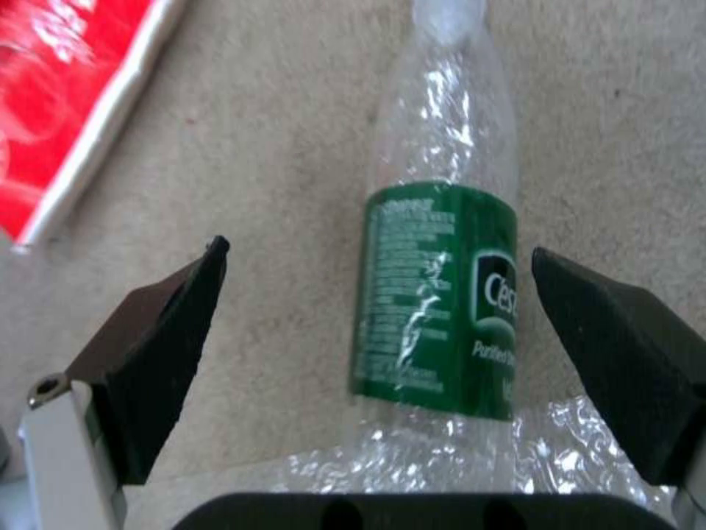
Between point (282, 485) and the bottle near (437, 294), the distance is 10.8 centimeters.
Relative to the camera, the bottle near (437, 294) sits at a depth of 9.4 centimeters.
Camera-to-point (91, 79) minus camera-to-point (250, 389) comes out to 3.4 centimeters.
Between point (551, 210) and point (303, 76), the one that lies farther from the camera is point (303, 76).
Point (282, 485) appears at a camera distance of 16.0 centimeters.
